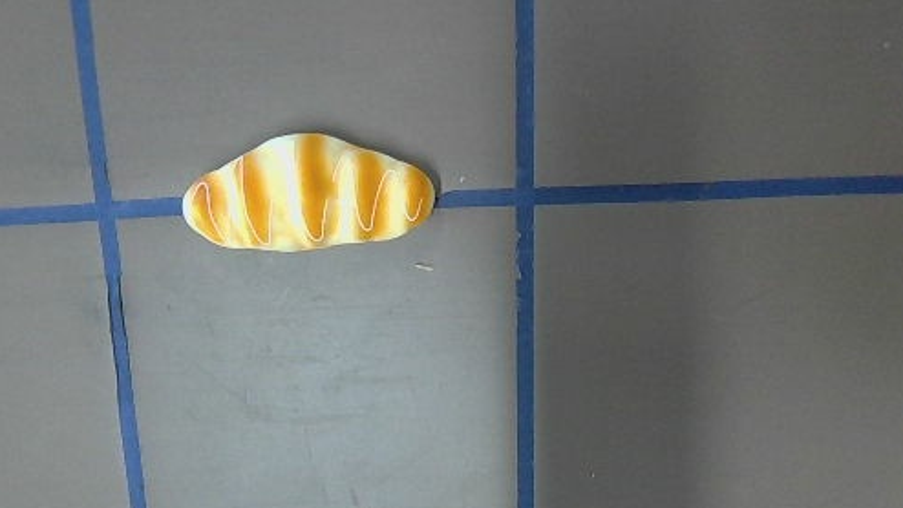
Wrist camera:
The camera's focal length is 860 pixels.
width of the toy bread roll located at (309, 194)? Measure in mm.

The toy bread roll located at (309, 194): about 61 mm.

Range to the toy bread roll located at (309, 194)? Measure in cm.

Close to 45.1 cm.

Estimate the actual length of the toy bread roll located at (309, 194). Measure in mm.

I'd guess 132 mm.

